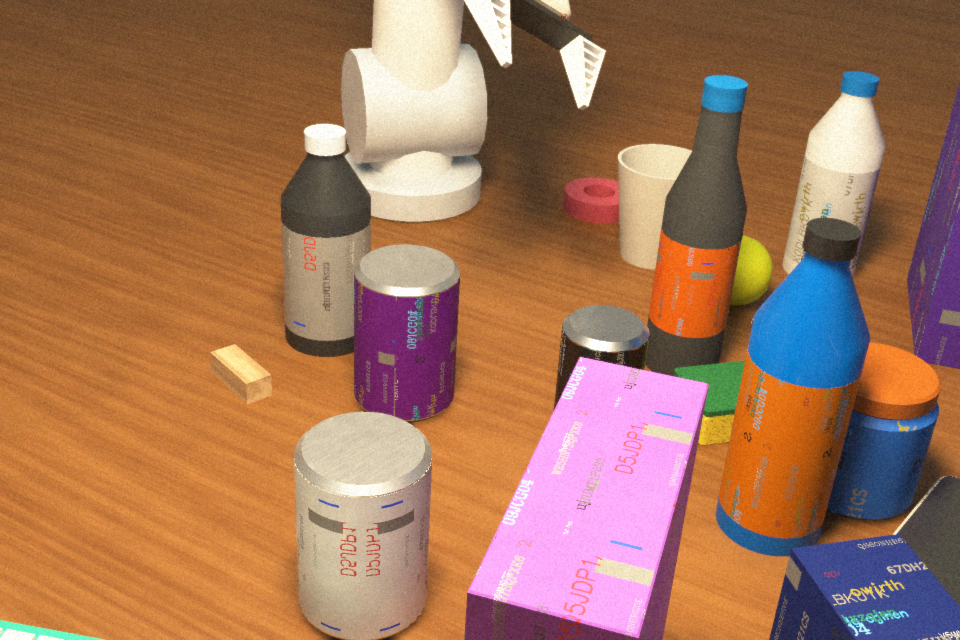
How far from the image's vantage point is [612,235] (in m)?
1.123

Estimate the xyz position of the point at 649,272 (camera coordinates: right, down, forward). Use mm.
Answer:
(155, -43, 1059)

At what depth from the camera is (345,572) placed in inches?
24.34

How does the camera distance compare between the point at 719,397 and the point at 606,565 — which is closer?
the point at 606,565

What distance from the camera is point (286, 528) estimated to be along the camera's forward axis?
0.727m

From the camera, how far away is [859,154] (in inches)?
38.96

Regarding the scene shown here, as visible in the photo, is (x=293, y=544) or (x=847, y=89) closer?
(x=293, y=544)

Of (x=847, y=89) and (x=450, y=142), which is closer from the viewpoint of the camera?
(x=847, y=89)

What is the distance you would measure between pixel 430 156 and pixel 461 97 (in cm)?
6.7

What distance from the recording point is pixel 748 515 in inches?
28.45

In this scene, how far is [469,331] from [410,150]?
240 mm

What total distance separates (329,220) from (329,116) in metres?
0.548

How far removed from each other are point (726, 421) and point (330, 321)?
0.305 meters

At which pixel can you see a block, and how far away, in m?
(241, 374), 0.844 m

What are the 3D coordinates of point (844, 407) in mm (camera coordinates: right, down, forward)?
(214, 51, 680)

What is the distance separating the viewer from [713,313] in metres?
0.873

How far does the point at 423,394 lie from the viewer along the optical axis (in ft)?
2.691

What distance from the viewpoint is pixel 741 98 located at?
31.71 inches
